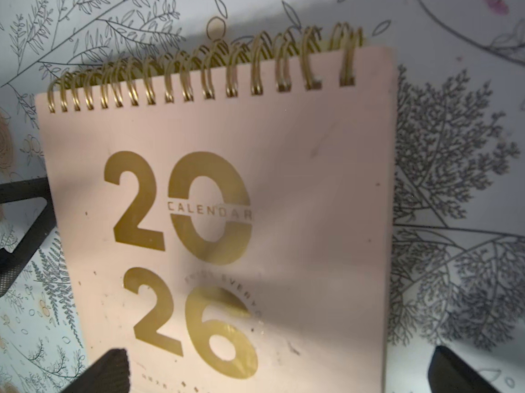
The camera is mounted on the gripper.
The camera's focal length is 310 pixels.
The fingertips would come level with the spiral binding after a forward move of 6.5 cm.
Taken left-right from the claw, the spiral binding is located 2.0 cm to the left.
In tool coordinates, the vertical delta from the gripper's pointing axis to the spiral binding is 8.0 cm up.
